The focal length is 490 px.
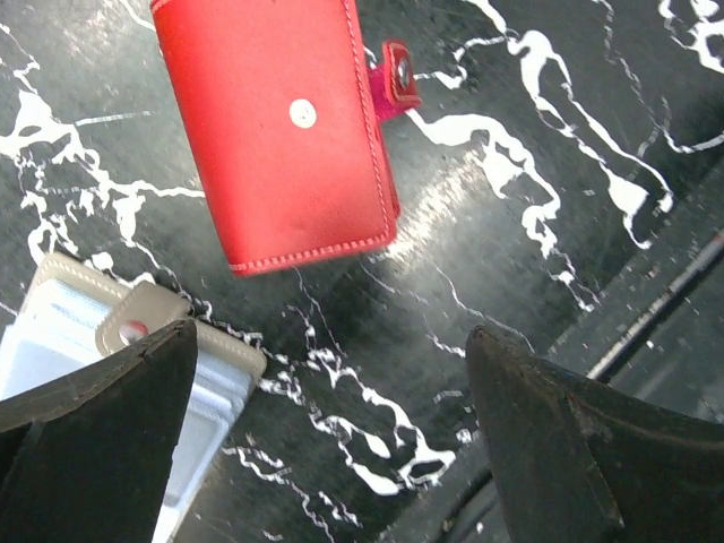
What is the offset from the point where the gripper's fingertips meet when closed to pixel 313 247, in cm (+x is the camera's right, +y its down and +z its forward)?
(-0.8, -2.8, 3.2)

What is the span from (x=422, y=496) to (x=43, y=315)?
19.1 centimetres

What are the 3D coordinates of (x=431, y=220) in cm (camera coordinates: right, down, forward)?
(3.0, -2.3, 21.9)

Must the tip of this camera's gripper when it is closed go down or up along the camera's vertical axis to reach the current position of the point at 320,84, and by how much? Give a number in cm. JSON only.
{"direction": "up", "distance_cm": 8.5}

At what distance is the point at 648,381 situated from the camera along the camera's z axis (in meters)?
0.250

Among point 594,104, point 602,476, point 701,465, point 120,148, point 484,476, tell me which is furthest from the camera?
point 484,476

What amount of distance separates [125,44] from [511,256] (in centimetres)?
18.7

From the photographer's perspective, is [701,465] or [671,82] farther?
[671,82]

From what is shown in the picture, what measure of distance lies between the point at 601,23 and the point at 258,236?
0.172 m

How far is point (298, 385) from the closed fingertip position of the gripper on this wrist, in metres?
0.085

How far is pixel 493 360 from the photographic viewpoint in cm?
12.6

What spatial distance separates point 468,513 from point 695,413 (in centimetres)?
12.6

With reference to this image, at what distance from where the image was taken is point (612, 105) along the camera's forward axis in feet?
0.723

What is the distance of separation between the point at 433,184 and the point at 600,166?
7.7 centimetres

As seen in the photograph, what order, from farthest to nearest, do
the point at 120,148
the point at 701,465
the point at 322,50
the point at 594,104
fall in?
the point at 594,104 > the point at 120,148 > the point at 322,50 > the point at 701,465

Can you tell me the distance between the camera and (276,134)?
0.568 feet

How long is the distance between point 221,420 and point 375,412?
0.072 meters

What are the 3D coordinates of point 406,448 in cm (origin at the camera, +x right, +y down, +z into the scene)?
(2.1, 8.6, 23.7)

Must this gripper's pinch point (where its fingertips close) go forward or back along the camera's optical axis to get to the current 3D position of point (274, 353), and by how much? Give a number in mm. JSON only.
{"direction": "forward", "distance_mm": 71}

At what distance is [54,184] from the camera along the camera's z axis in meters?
0.196

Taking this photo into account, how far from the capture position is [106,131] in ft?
0.640

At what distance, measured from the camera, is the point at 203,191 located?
204 mm

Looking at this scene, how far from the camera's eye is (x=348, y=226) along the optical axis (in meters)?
0.181

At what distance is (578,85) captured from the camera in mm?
217

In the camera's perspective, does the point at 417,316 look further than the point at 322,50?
Yes

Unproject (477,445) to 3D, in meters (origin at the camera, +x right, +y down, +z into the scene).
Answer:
(0.057, 0.086, 0.243)
